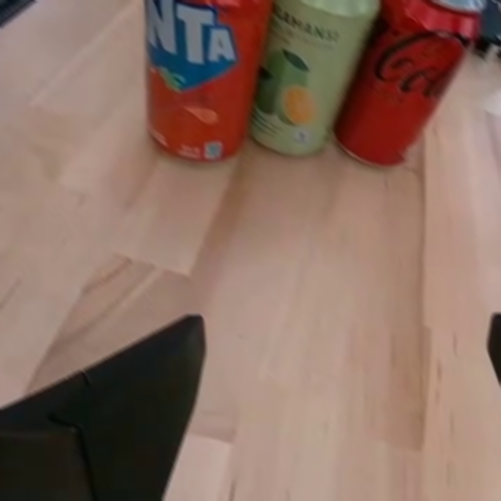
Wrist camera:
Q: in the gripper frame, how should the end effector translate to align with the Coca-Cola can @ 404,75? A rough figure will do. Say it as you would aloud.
Five centimetres right, then six centimetres up.

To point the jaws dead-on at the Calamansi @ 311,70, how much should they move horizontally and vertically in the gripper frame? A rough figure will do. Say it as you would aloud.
One centimetre left, then six centimetres up.

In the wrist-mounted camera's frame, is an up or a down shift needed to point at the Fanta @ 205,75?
Up.

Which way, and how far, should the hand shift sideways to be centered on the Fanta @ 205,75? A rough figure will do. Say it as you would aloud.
Seven centimetres left.

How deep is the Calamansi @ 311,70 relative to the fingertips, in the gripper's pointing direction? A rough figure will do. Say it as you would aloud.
Nineteen centimetres.

